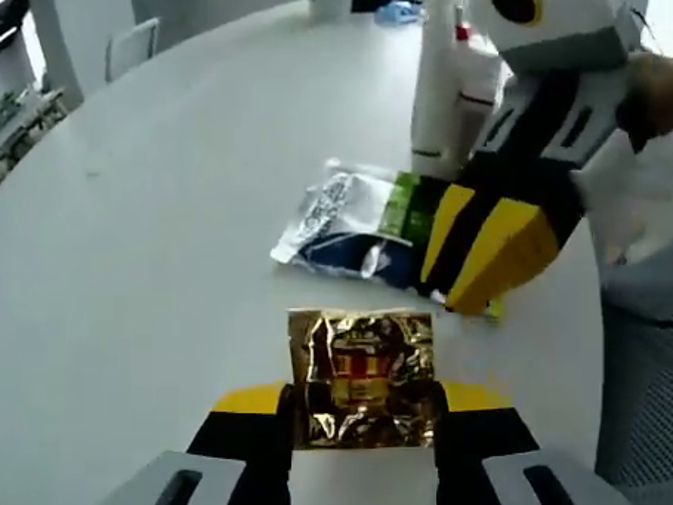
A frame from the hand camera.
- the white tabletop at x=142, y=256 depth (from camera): 23.4 centimeters.
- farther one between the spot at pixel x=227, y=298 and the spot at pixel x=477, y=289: The spot at pixel x=227, y=298.
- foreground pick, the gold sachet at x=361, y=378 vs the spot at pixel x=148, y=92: The gold sachet at x=361, y=378.
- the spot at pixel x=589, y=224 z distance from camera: 19.7 centimeters.
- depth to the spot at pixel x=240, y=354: 18.0 centimeters.
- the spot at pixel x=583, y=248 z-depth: 20.5 centimeters.
